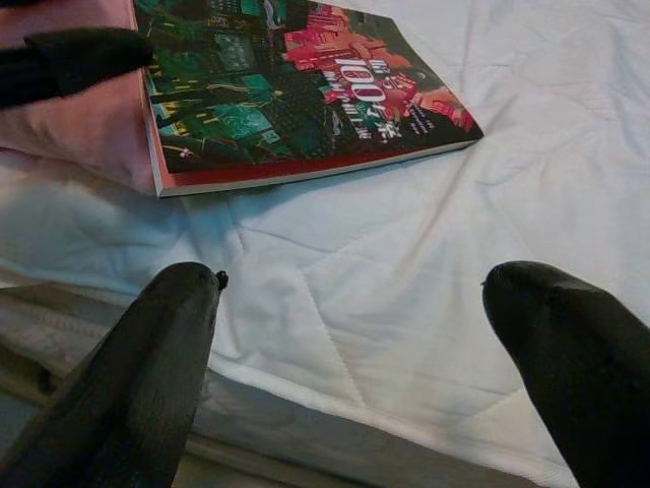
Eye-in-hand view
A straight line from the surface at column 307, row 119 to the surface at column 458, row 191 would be 99 mm long.
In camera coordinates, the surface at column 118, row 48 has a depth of 160 mm.
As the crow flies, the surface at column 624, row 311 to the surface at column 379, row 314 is 158 mm.
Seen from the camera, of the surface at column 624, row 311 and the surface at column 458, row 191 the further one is the surface at column 458, row 191.
